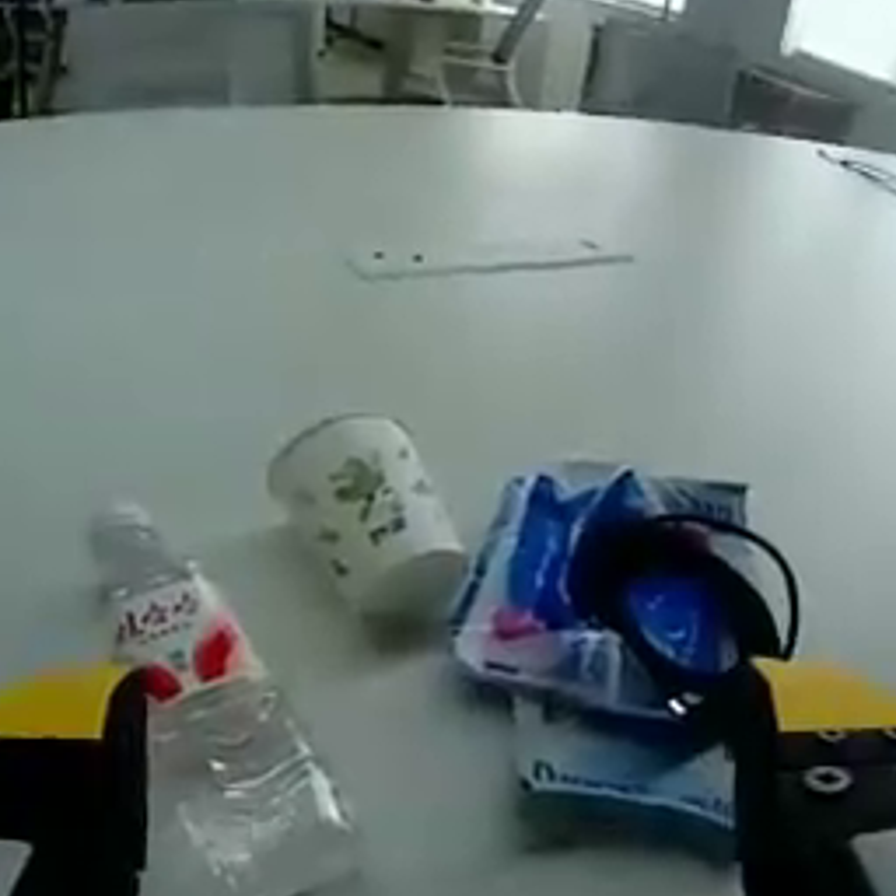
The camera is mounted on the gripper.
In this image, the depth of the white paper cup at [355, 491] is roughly 30 cm.
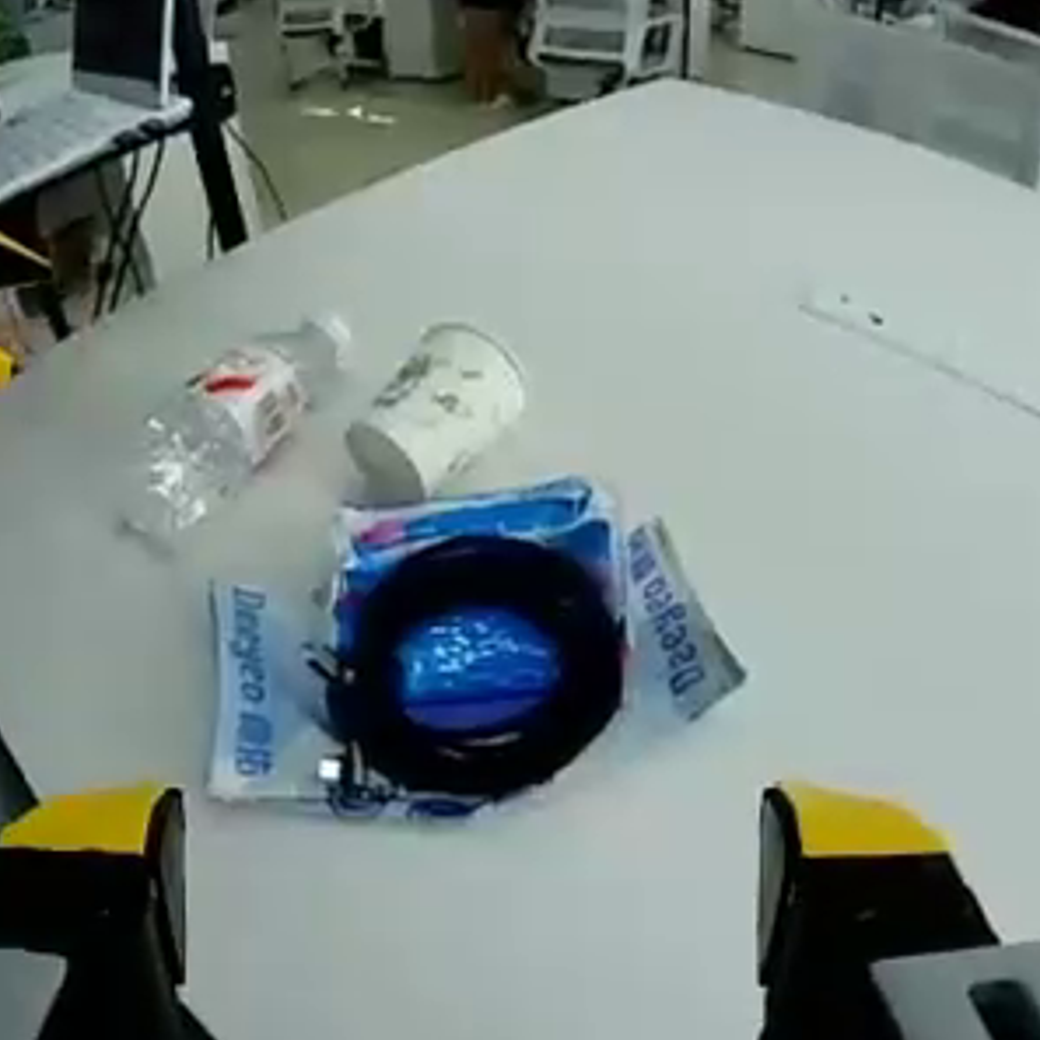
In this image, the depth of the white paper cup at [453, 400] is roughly 36 cm.
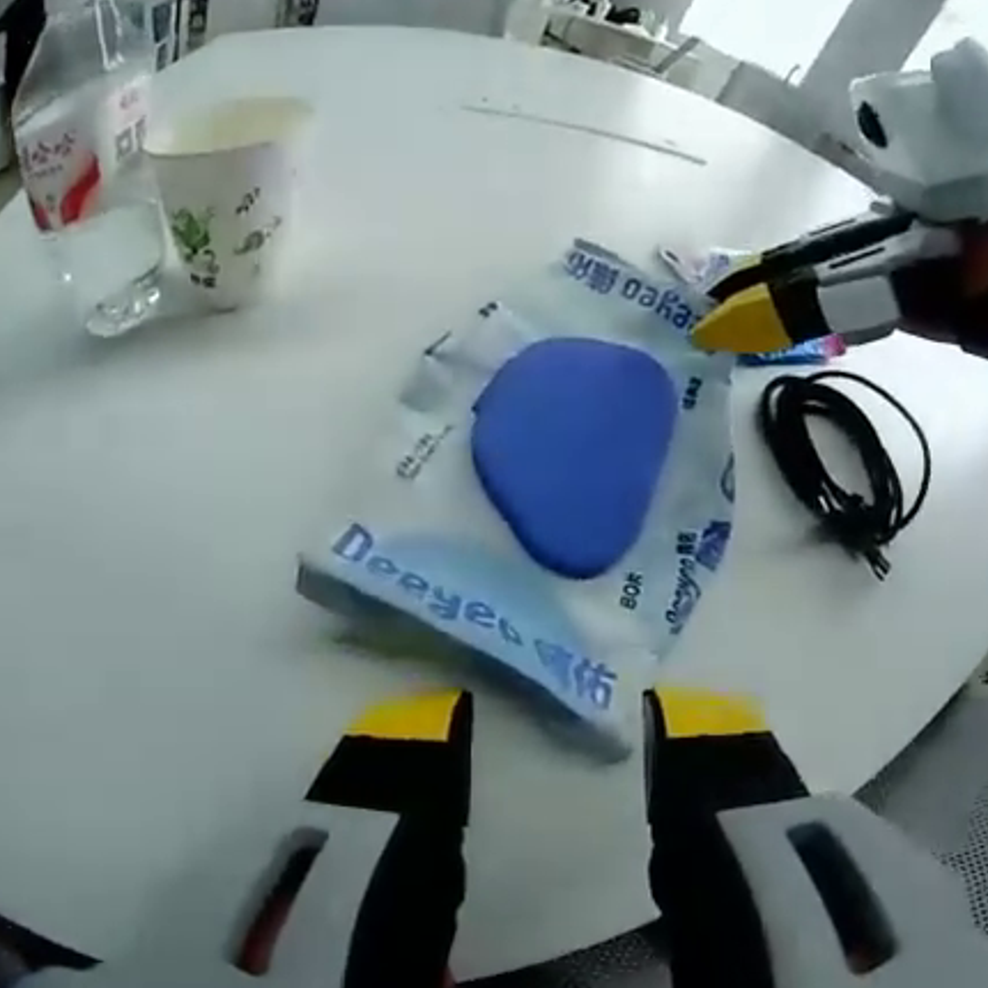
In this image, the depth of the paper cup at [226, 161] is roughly 11 cm.
